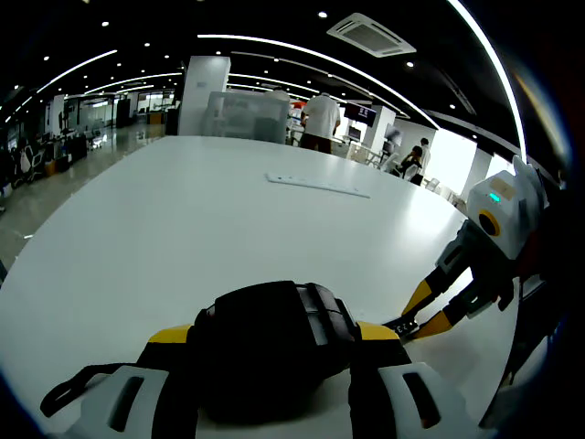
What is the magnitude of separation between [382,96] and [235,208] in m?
6.492

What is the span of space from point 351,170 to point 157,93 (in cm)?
623.2

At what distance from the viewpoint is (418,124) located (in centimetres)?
457.5

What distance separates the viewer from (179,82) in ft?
12.254

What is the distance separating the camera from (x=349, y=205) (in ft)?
1.337

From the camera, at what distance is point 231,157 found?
20.50 inches

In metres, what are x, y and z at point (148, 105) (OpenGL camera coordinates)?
(-3.922, 3.692, -3.738)

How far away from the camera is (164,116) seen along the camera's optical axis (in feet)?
12.772

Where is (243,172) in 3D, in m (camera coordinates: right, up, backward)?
(-0.091, 0.139, -0.433)

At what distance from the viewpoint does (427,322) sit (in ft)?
0.469

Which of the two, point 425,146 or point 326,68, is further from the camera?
point 326,68

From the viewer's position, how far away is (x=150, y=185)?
295 millimetres

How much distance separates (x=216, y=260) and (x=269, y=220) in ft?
0.359

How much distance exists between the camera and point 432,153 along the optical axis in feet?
14.129

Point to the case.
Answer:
[265,353]

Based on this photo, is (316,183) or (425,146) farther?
(425,146)

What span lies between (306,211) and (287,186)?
11.0 centimetres

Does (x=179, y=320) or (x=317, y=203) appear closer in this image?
(x=179, y=320)
